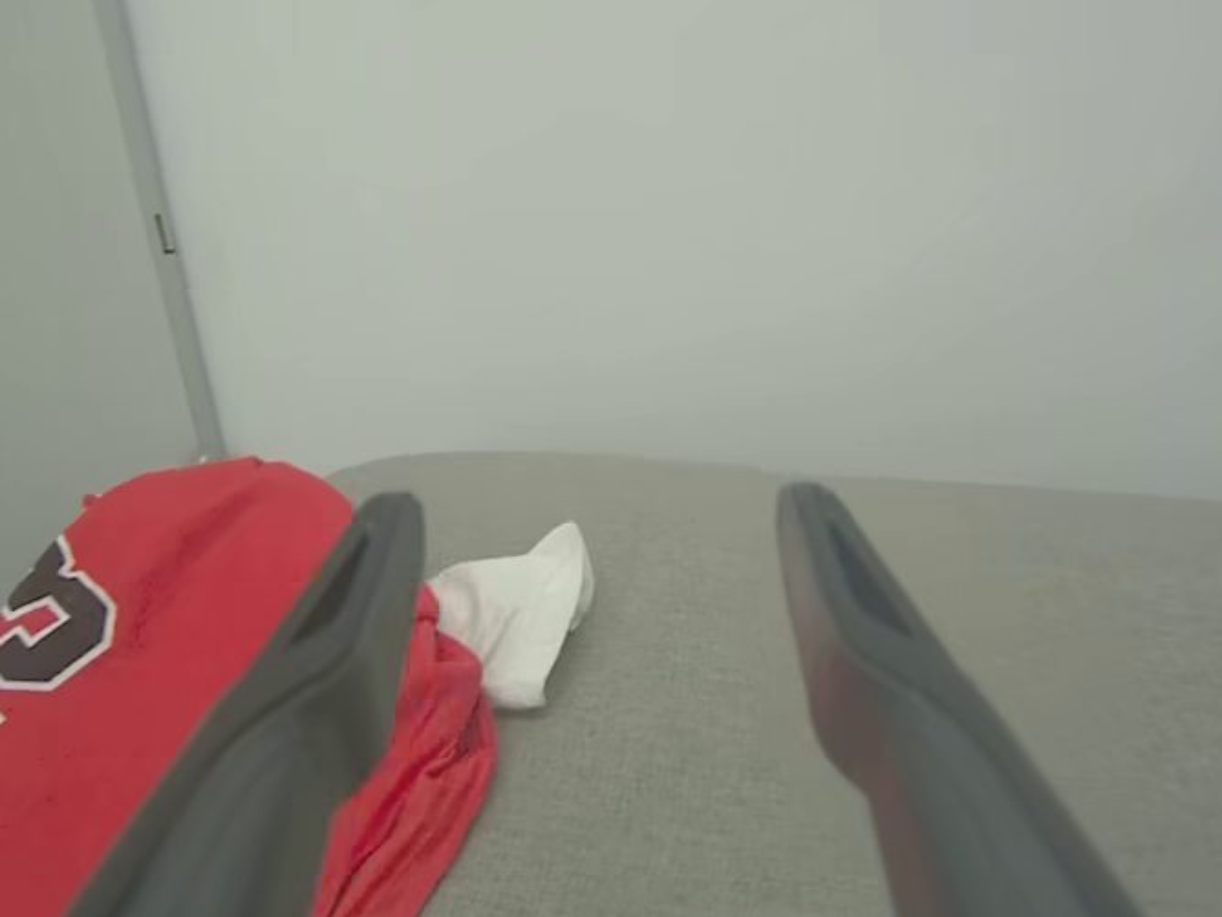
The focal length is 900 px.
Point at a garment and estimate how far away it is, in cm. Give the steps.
Pixel: (518, 601)
Edges: (470, 646), (591, 600)
Size in pixels = sqrt((591 - 470)**2 + (646 - 600)**2) = 129 px
Real size ~ 5.0 cm
Depth = focal length * real size / size in pixels = 900 * 5.0 / 129 = 34.9 cm
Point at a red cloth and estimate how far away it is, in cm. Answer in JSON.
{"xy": [152, 601], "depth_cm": 34.2}
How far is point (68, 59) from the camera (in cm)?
67.3
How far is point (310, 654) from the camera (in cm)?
7.8
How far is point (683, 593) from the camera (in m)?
0.402
